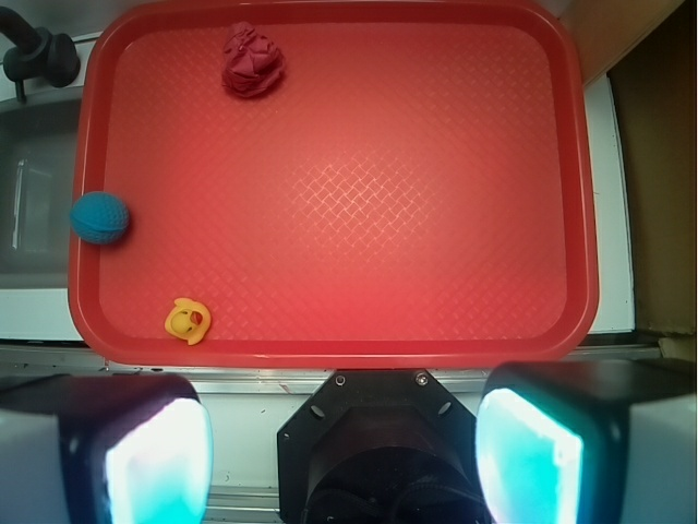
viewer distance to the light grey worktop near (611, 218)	28.5cm
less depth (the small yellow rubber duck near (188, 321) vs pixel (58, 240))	the small yellow rubber duck near (188, 321)
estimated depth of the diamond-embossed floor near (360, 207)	28.3cm
